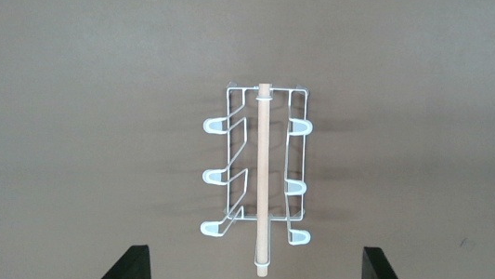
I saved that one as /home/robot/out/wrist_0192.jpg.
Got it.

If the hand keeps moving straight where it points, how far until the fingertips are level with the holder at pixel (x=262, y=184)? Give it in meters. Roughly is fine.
~0.28 m
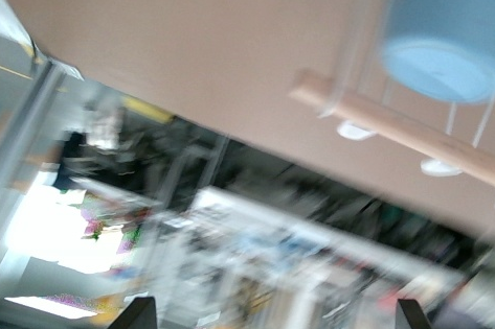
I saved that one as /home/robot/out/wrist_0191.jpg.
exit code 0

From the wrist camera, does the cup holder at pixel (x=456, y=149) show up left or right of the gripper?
right
